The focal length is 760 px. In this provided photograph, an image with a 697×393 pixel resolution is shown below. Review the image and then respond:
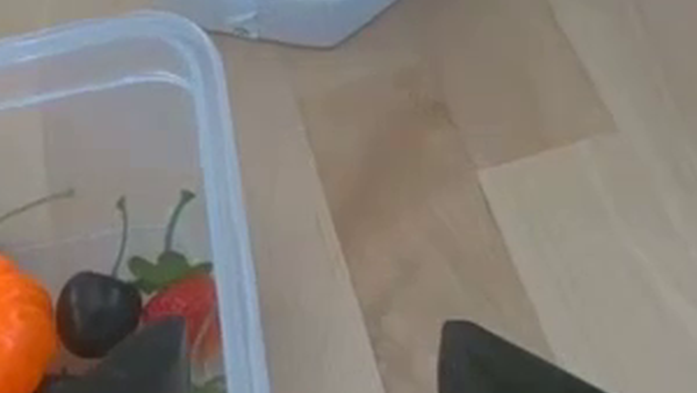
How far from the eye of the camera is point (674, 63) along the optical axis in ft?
0.87

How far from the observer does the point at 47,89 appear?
20.0 centimetres

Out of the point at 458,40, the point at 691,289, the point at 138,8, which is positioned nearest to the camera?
the point at 691,289

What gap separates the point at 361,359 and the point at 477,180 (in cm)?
6.8

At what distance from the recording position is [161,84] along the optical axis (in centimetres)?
19.9

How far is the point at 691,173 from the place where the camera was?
242mm

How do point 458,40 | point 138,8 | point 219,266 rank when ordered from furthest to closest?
point 138,8, point 458,40, point 219,266

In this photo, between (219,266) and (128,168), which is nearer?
(219,266)

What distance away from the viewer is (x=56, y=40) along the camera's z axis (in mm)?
195

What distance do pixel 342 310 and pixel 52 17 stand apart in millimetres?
174

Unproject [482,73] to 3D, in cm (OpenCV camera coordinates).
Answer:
(4.3, -4.1, 26.8)

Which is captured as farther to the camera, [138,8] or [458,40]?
[138,8]

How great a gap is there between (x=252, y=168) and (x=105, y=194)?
0.162 feet

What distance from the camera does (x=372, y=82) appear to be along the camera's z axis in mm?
269

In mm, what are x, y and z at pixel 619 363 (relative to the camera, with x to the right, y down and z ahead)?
(71, 45, 213)

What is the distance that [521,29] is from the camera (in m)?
0.28

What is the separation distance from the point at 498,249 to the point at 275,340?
0.233 feet

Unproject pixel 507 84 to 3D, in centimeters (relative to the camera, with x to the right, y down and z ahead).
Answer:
(5.1, -3.6, 26.5)

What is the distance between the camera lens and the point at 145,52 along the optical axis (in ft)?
0.64

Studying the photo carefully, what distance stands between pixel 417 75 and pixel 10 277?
14.9cm

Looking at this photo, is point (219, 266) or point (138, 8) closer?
point (219, 266)

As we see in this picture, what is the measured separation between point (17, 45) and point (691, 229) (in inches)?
7.64

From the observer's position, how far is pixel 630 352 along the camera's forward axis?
21.4 centimetres
